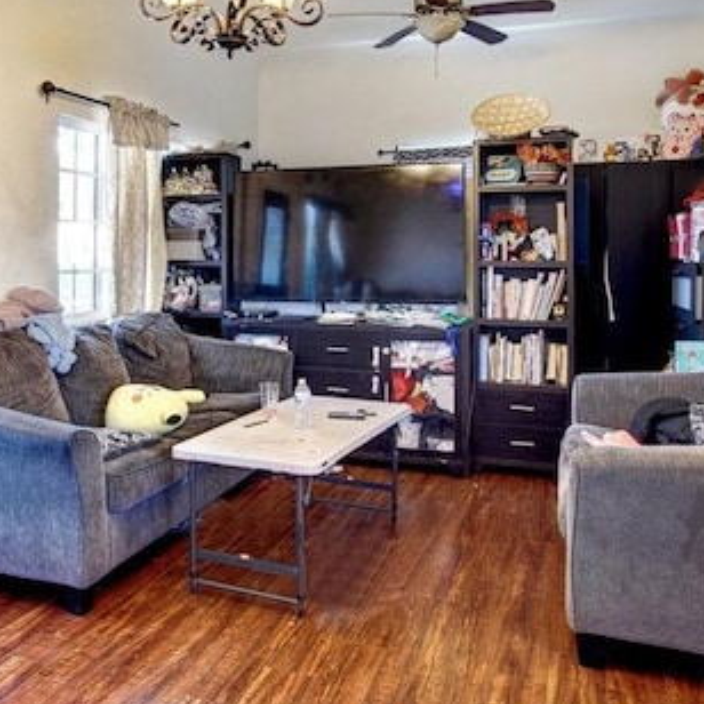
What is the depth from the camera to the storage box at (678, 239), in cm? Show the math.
Edge pixels: (679, 211), (682, 261)
Actual span across the line of sight ≈ 27.7 cm
Apparent span = √((682 - 679)² + (261 - 211)²) = 50 px
Focal length ≈ 800 px
Depth = focal length × actual span / apparent span = 800 × 27.7 / 50 = 443.2 cm
